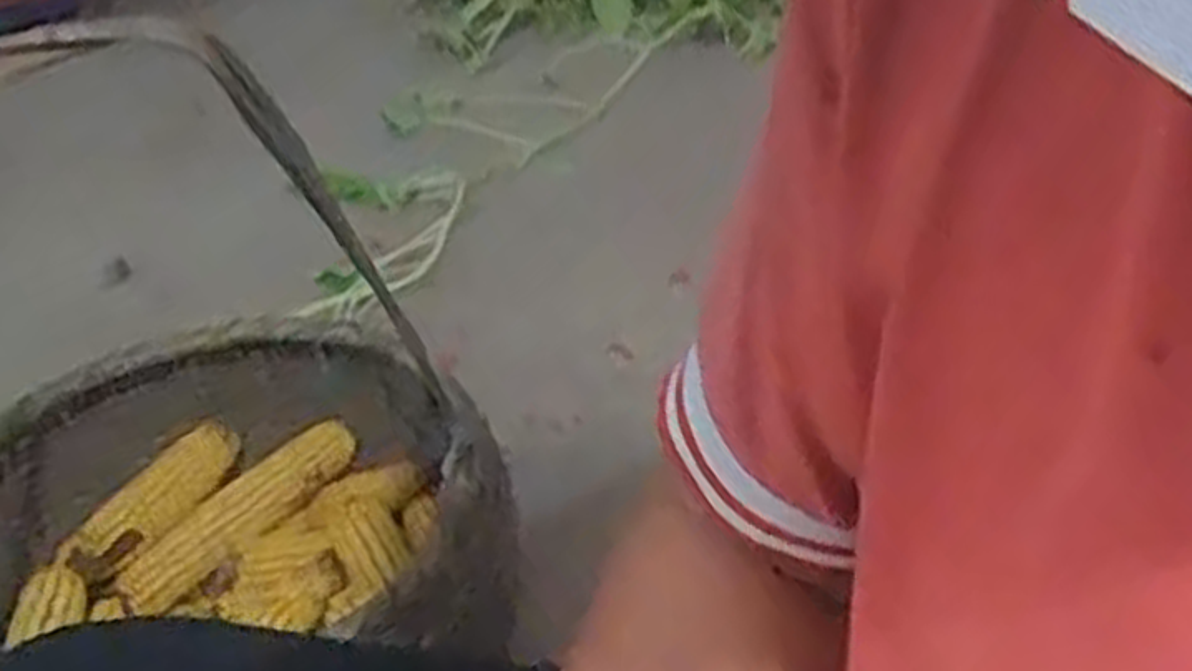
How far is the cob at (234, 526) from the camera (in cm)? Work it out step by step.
Edges: (125, 603), (348, 428)
Actual span: about 23.4 cm
Span in pixels = sqrt((348 - 125)^2 + (603 - 428)^2) = 283 px
Focal length: about 1260 px
Depth = focal length * actual span / span in pixels = 1260 * 23.4 / 283 = 104.2 cm
